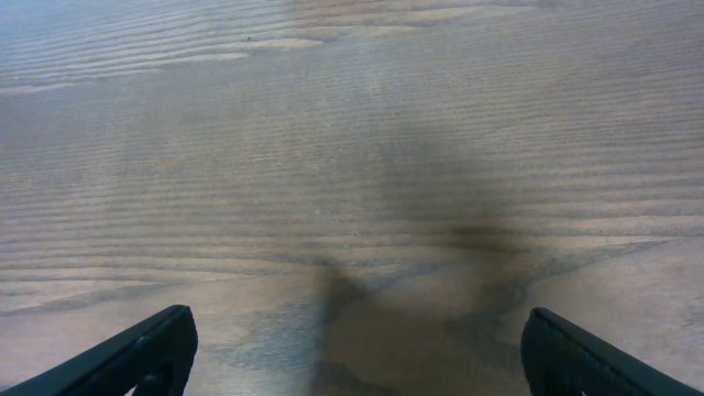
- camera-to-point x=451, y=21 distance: 26.6 centimeters.
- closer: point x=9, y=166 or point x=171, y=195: Point x=171, y=195.
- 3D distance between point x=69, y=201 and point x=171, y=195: 7.8 centimeters.
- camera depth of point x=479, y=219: 19.0 centimeters.
